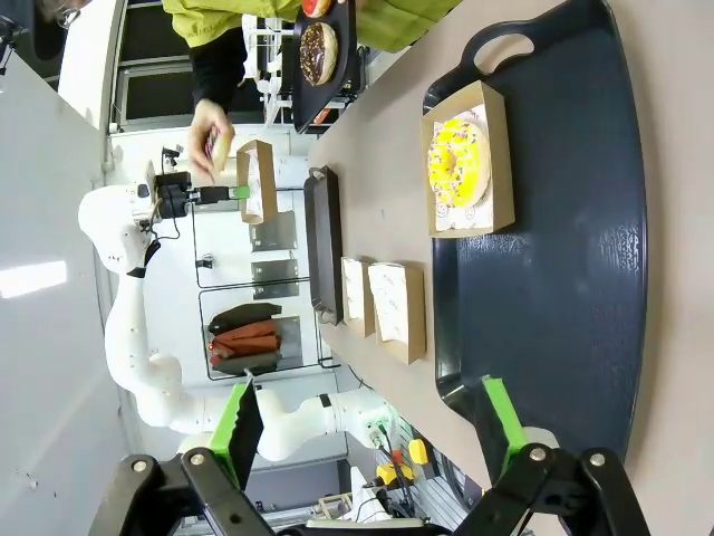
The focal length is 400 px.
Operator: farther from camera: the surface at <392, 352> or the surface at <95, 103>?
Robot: The surface at <95, 103>.
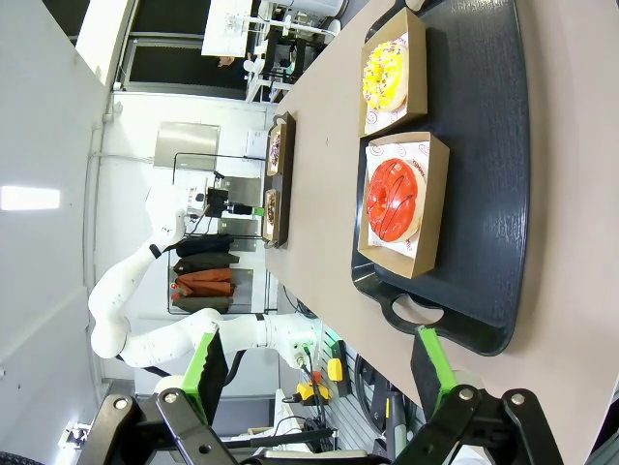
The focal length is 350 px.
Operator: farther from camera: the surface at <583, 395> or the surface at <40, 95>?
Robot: The surface at <40, 95>.
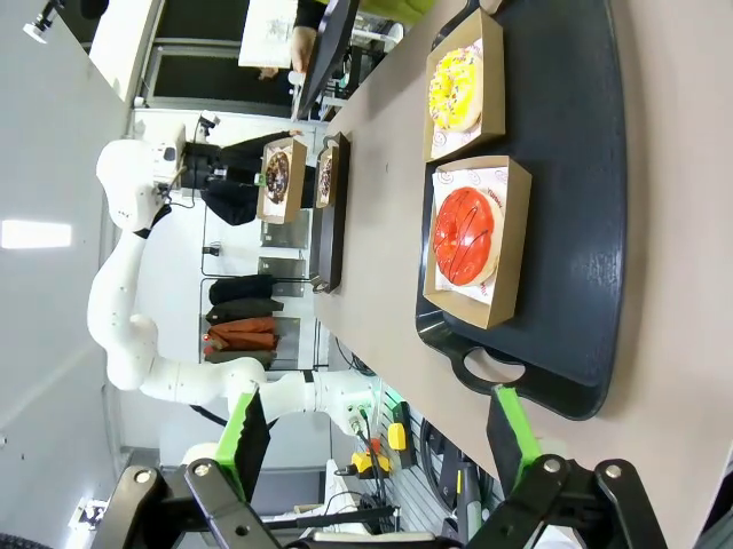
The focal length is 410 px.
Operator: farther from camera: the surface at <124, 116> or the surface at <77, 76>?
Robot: The surface at <124, 116>.
